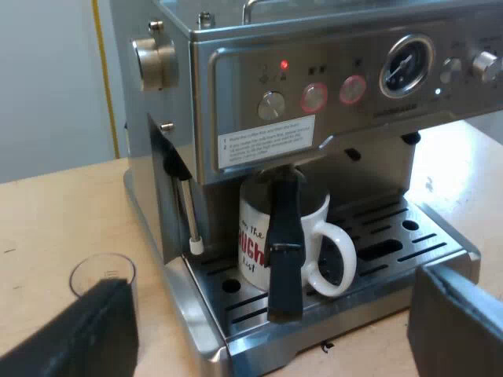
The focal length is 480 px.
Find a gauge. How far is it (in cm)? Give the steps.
Position in the image: (409, 62)
Edge pixels: (394, 97), (419, 35)
Size in pixels = sqrt((419 - 394)^2 + (97 - 35)^2) = 67 px
True size: about 4.3 cm
Distance = focal length * true size / size in pixels = 480 * 4.3 / 67 = 30.8 cm
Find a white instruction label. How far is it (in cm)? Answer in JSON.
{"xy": [264, 141], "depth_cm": 30.4}
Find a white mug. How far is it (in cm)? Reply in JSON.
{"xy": [254, 221], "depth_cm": 41.0}
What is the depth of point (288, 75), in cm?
28.1
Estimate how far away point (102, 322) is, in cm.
9.7
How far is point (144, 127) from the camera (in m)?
0.42
